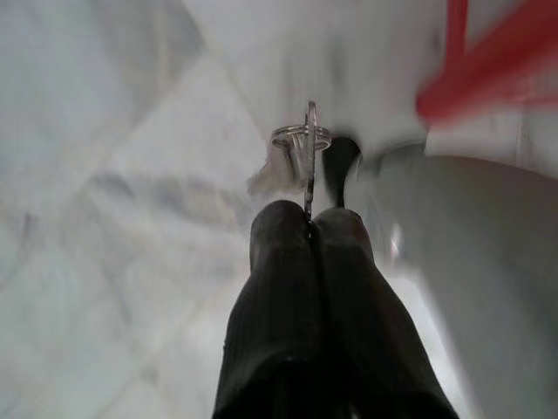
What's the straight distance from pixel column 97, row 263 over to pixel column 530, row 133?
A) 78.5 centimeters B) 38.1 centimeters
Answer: A
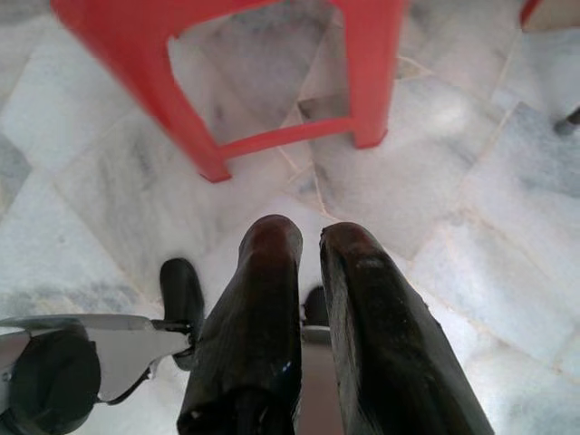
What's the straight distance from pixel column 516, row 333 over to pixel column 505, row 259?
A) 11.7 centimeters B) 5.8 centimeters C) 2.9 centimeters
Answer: A
